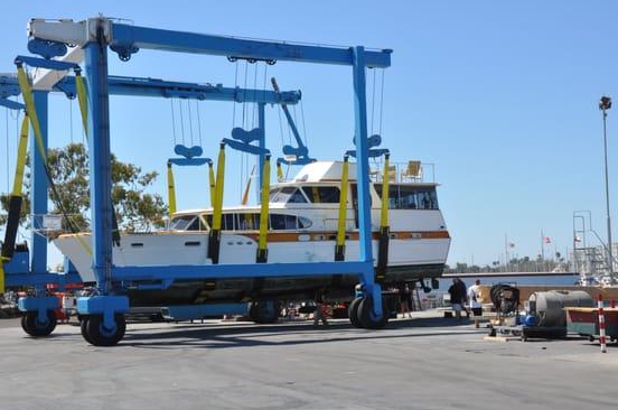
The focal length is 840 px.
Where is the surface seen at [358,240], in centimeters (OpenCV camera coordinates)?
(155, 110, 2626)

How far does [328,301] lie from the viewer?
1027 inches

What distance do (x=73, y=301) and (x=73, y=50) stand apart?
13.3m

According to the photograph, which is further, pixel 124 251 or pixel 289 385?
pixel 124 251

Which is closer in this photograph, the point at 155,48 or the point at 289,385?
the point at 289,385

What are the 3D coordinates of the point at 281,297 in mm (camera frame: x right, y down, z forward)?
(-829, 2791, 25473)

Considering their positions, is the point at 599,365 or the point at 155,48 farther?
the point at 155,48

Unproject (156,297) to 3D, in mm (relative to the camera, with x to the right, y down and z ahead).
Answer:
(-4187, 2531, 23099)

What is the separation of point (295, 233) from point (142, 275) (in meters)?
6.68

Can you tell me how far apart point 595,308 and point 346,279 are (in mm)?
10090

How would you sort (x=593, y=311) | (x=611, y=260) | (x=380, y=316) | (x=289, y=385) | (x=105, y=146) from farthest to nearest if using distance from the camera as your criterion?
1. (x=611, y=260)
2. (x=380, y=316)
3. (x=105, y=146)
4. (x=593, y=311)
5. (x=289, y=385)

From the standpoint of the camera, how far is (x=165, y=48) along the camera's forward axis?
2141cm

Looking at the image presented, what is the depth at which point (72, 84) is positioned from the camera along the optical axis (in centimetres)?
2498

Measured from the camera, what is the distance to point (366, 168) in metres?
23.4

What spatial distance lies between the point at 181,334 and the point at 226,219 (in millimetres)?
3813

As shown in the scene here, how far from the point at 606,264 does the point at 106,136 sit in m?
30.0

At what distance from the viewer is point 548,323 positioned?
58.6ft

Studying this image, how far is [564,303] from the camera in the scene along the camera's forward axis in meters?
17.9

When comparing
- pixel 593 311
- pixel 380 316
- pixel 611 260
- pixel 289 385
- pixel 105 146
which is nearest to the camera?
pixel 289 385

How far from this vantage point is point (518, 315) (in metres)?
18.8

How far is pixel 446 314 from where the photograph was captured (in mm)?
28720

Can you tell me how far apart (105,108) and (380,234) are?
10140mm

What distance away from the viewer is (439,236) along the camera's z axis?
28277 mm
